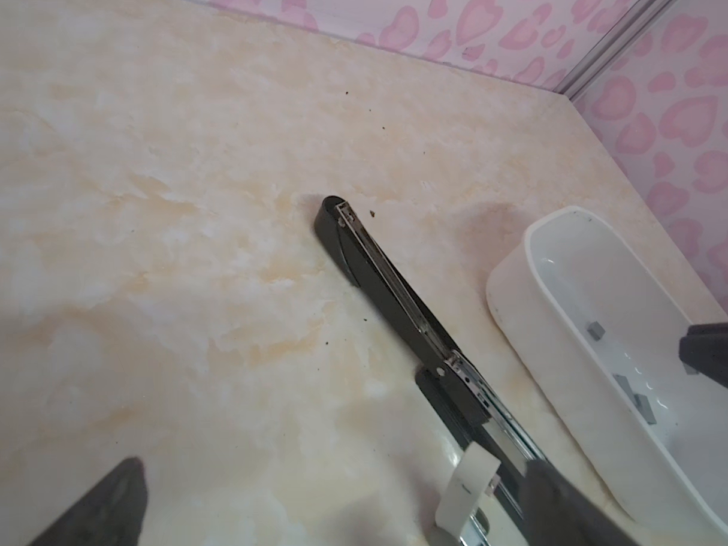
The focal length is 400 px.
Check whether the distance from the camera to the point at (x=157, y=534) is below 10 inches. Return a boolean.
True
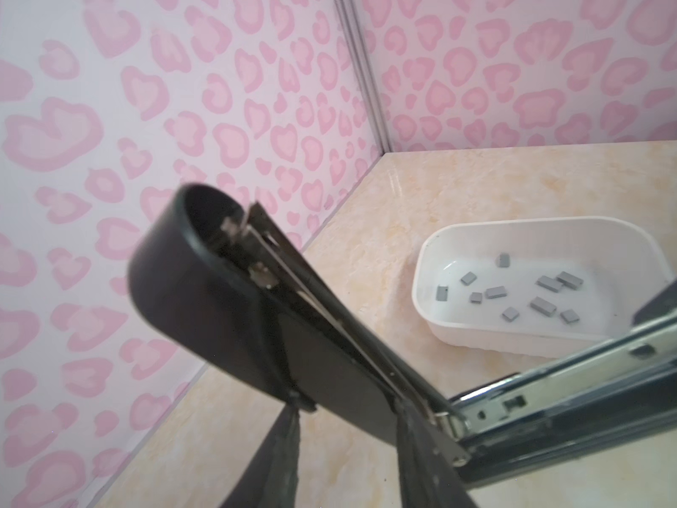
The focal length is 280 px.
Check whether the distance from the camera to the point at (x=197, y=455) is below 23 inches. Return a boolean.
True
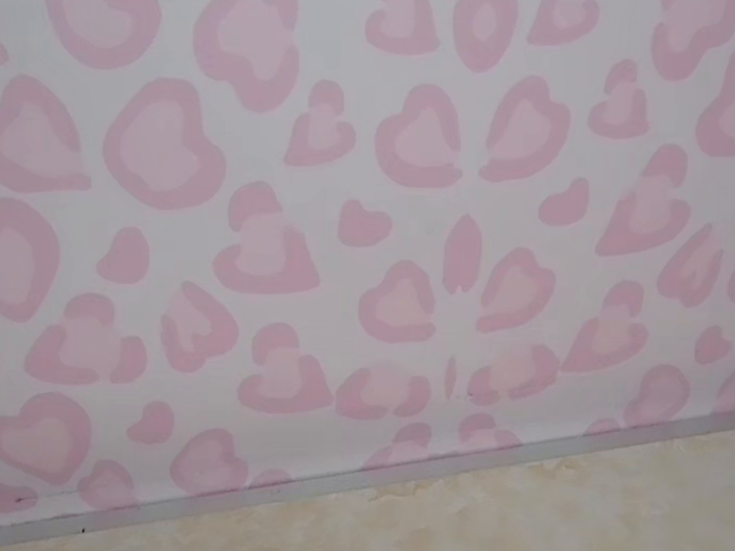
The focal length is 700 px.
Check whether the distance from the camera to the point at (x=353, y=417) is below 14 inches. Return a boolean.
False
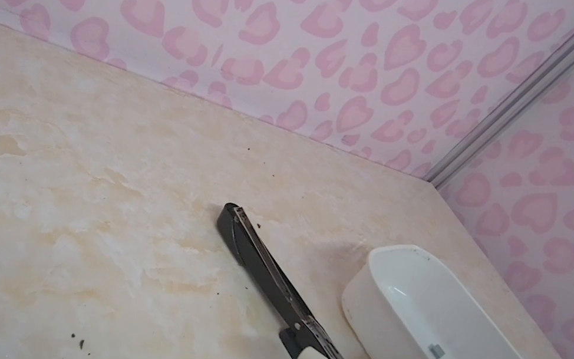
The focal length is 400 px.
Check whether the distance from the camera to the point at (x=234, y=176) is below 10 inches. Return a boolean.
False
